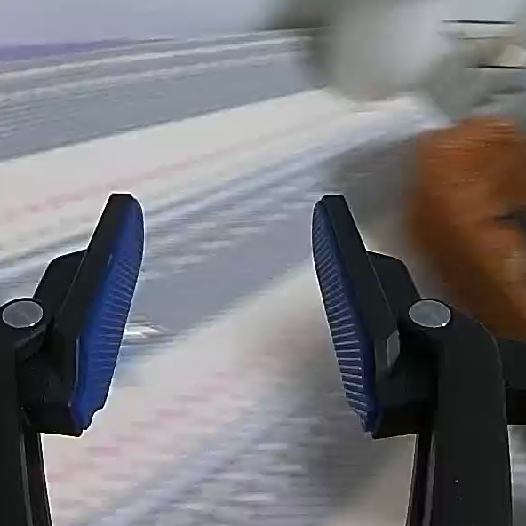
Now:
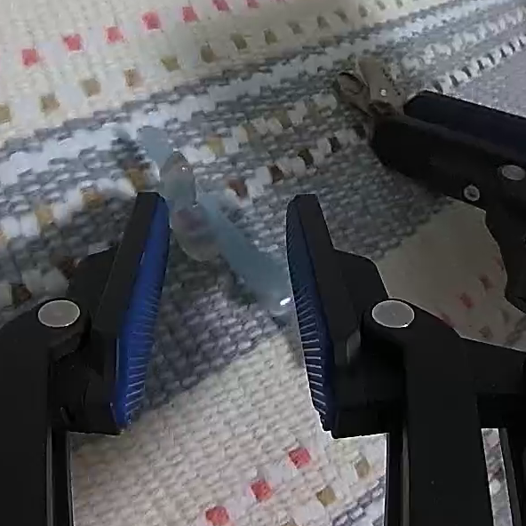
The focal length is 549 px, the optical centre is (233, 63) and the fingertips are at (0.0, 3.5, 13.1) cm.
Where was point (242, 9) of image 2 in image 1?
[89, 198]
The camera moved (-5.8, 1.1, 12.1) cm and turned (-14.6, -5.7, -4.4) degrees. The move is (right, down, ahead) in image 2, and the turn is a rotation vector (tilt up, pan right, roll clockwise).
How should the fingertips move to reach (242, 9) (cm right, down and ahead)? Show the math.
In image 1: (89, 198)
Lens distortion: too large to triangulate
Estimated depth ≈ 17.8 cm
Right of the camera = (x − centre x) × depth ÷ focal length = (242 − 233) × 17.8 ÷ 549 = 0.3 cm
Down from the camera = (y − centre y) × depth ÷ focal length = (9 − 63) × 17.8 ÷ 549 = -1.8 cm
Offset = (right, down, depth) − fingertips = (0.3, -1.8, 17.8) − (0.0, 3.5, 13.1) = (0.3, -5.3, 4.7) cm
Would closing now pinch that exact spot? no
